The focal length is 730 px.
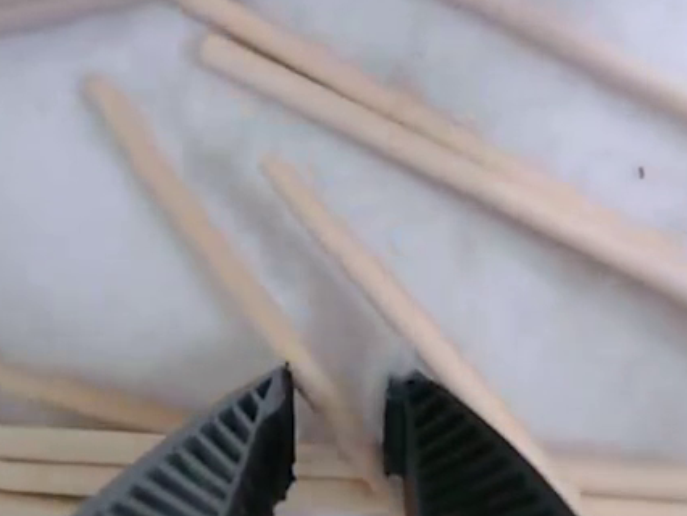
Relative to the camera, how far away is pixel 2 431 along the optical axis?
13.9cm

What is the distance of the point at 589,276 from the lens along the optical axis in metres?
0.133

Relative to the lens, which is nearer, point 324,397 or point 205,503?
point 205,503

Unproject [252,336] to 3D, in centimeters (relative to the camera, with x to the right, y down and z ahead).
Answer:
(-1.7, 1.5, 13.8)

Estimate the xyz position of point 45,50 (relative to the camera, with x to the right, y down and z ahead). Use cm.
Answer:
(-5.6, -3.9, 13.6)

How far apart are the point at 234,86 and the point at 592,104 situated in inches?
2.54

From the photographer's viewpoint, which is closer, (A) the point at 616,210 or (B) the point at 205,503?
(B) the point at 205,503

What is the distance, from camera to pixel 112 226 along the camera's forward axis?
13.8cm

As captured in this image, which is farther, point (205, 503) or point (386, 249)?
point (386, 249)

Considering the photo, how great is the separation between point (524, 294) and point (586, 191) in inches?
0.84

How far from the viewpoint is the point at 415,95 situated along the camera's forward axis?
13.2 cm

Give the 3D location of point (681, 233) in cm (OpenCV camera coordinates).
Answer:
(6.0, -0.4, 13.1)

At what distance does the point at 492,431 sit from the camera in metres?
0.111

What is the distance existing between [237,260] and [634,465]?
0.082 metres

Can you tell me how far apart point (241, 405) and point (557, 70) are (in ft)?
0.262

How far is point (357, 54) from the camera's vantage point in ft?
0.433

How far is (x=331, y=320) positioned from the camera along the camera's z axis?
5.38 inches

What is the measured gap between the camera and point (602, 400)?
0.134 metres

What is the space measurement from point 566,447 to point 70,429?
93 millimetres

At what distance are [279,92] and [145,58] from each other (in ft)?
0.085

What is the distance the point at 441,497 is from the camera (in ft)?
0.322
